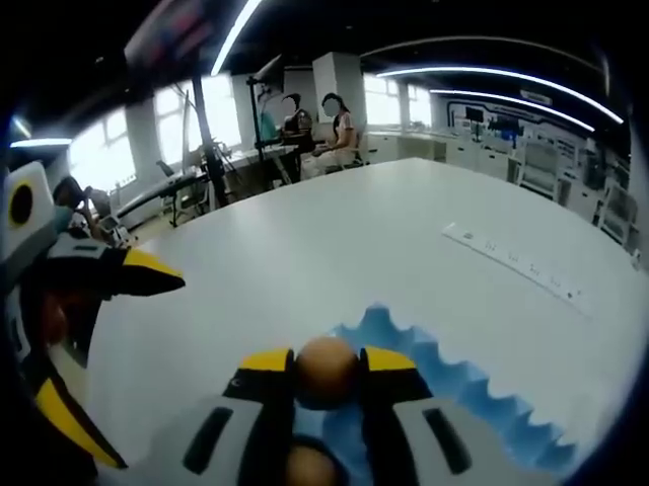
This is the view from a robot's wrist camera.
<question>For my depth test, please say which of pixel <222, 377> and pixel <392, 368> is the farther object.</question>
<answer>pixel <222, 377></answer>
<question>For my depth test, please say which of pixel <412, 335> and pixel <326, 103> is the farther object.</question>
<answer>pixel <326, 103></answer>
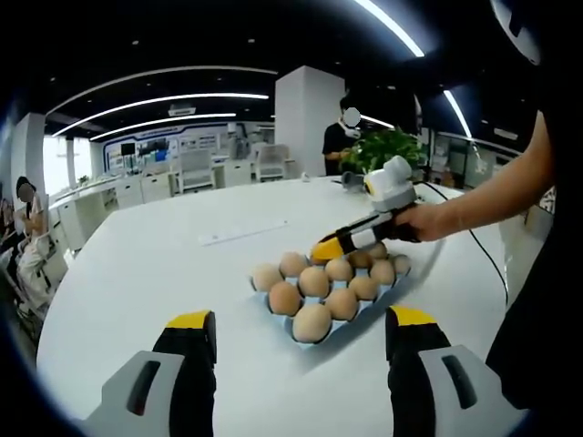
<question>For my depth test, please say which of pixel <144, 130> and pixel <316, 73> is the farther object.</question>
<answer>pixel <144, 130></answer>
<question>For my depth test, please say which of pixel <191, 249> and pixel <295, 73> is the farther object.</question>
<answer>pixel <295, 73></answer>
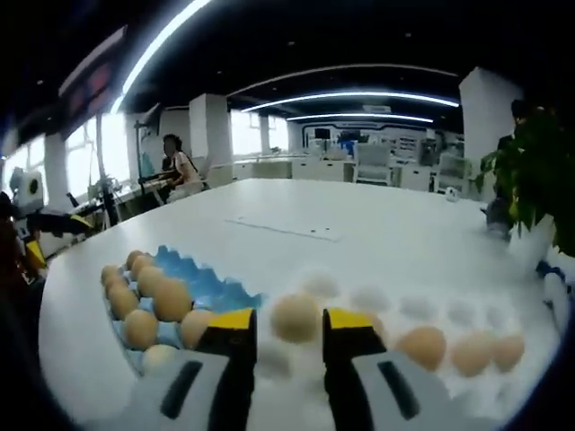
<question>For my depth test, please say which of pixel <345, 328> and pixel <328, 161> is the farther object.</question>
<answer>pixel <328, 161></answer>
<question>For my depth test, please say which of pixel <168, 123> and pixel <327, 316> is the farther object.</question>
<answer>pixel <168, 123></answer>
